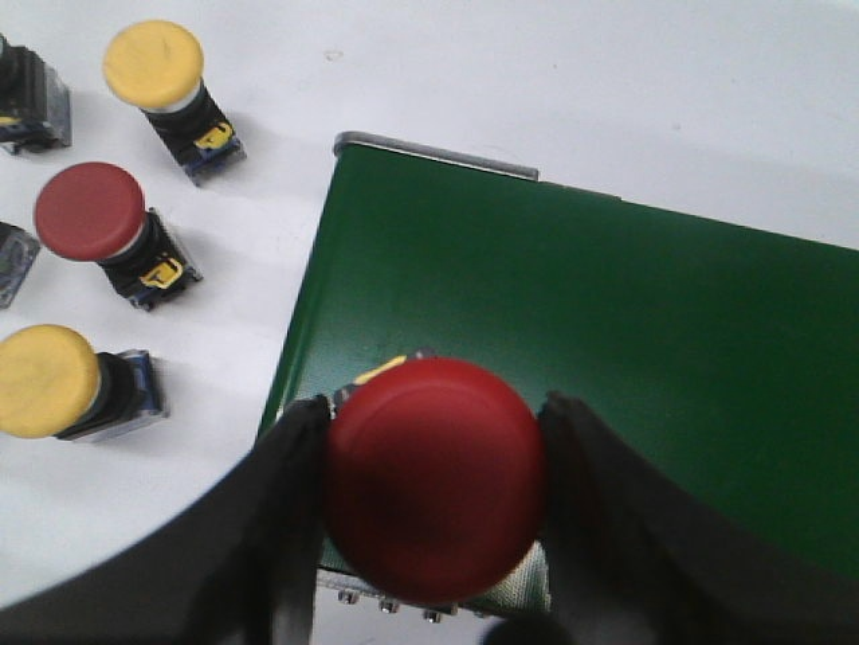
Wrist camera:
- Is the red button's width under 26 millimetres?
- no
- Find which of the green conveyor belt and the red button lies farther from the camera.
- the green conveyor belt
